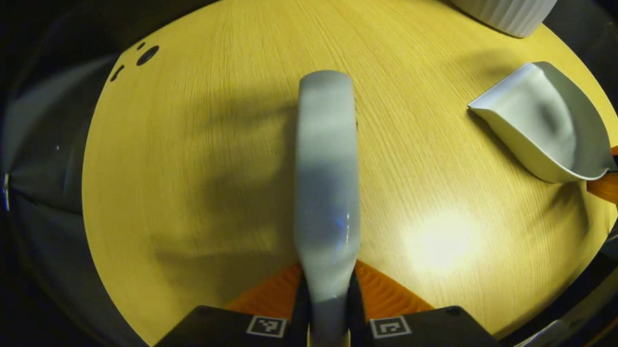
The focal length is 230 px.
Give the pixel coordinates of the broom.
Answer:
(326, 174)

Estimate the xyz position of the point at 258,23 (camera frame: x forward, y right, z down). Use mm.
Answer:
(209, -68, -209)

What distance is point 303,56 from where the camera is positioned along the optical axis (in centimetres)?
18.2

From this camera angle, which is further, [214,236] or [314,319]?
[214,236]

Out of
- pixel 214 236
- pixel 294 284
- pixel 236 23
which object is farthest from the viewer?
pixel 236 23

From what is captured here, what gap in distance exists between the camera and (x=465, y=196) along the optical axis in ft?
0.437

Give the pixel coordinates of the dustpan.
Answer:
(547,122)

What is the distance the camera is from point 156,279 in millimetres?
147

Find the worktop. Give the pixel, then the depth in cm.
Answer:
(215,140), 17.1 cm

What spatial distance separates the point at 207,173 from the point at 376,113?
14.3cm

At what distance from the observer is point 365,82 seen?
166 mm

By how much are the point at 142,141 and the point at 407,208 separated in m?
0.260

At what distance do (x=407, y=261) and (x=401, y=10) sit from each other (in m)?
0.318

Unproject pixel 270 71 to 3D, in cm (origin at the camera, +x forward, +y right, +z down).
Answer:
(18.2, -3.7, -10.7)

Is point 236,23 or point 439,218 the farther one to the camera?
point 236,23

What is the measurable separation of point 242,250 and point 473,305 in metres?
0.190

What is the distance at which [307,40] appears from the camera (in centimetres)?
18.7

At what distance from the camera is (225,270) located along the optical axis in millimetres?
143

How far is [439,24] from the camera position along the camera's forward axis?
178mm

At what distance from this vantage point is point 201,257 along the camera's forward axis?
14.8 cm
